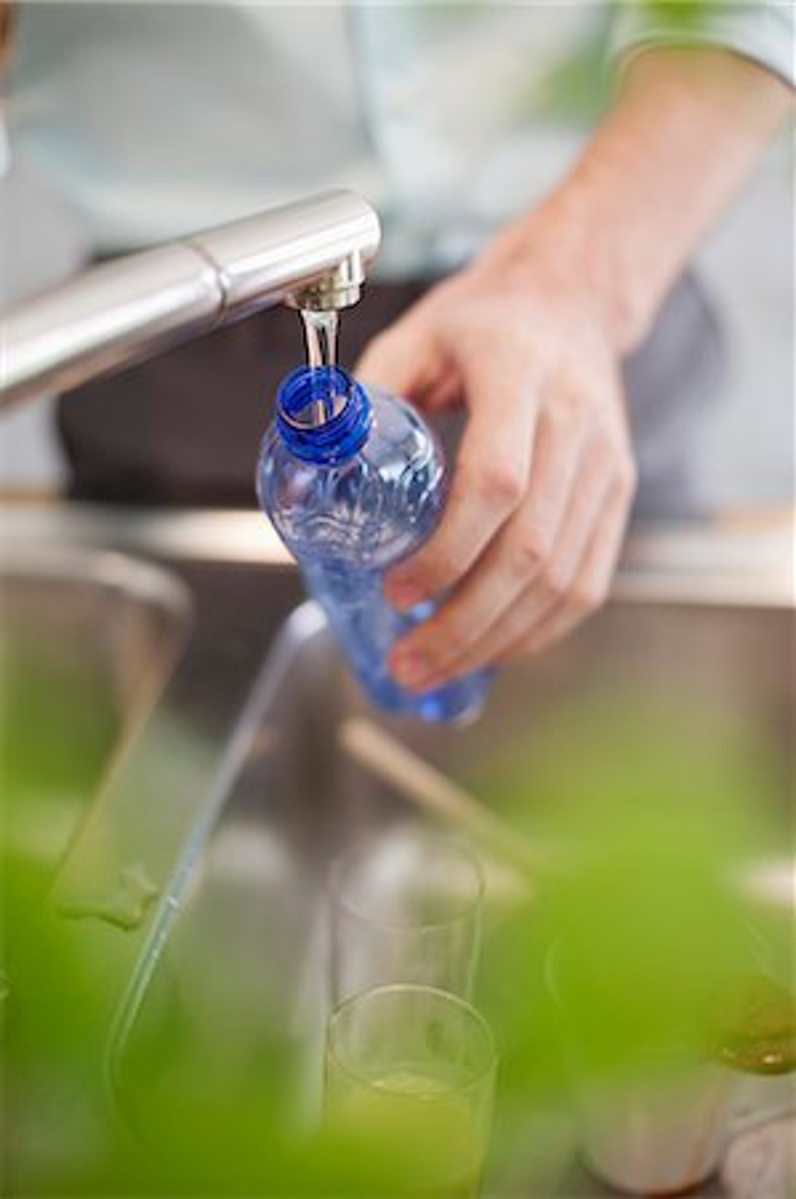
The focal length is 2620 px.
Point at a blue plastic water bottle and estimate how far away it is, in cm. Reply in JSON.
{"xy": [360, 520], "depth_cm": 104.0}
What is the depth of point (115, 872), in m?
1.097
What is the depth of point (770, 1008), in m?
1.007
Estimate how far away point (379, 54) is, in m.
1.308
